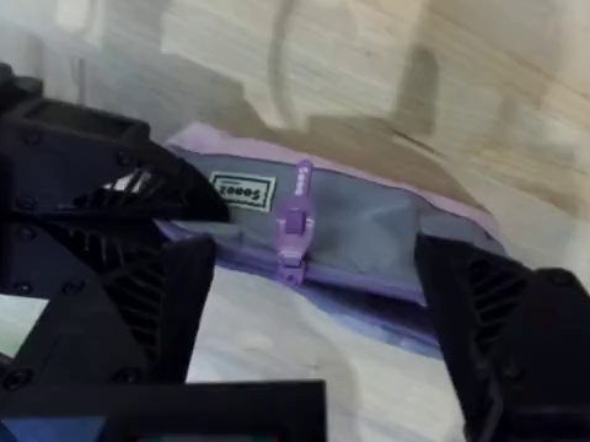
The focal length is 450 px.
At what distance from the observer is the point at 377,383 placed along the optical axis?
37.0 centimetres

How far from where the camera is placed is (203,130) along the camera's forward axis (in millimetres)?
279

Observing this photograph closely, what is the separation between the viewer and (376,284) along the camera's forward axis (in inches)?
8.10

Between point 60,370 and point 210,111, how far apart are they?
8.23 inches

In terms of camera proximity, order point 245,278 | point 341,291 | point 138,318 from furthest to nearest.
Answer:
point 245,278 → point 341,291 → point 138,318

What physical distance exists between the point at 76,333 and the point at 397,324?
0.481 ft

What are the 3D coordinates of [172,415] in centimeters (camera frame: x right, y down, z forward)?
(-2.6, 4.1, 9.6)

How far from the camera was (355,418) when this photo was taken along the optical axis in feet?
1.297

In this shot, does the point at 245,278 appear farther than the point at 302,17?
Yes

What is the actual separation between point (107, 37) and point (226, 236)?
16.2 cm

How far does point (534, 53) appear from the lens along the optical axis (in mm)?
233

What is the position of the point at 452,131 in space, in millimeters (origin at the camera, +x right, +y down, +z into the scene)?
(93, -53, 261)

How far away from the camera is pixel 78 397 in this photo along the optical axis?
0.338ft

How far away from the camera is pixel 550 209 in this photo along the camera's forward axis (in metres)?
0.269

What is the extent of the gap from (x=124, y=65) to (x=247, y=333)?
22.3 cm

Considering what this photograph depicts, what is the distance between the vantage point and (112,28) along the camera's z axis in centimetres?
28.2

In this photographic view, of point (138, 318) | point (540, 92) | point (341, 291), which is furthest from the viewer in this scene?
point (540, 92)

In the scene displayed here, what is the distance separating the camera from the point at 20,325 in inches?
17.35

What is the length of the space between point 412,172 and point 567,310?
166 millimetres

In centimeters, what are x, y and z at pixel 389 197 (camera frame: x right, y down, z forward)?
(5.3, -1.4, 25.0)

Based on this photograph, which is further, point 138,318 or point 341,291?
point 341,291

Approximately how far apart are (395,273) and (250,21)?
167mm

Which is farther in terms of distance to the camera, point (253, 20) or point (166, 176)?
point (253, 20)
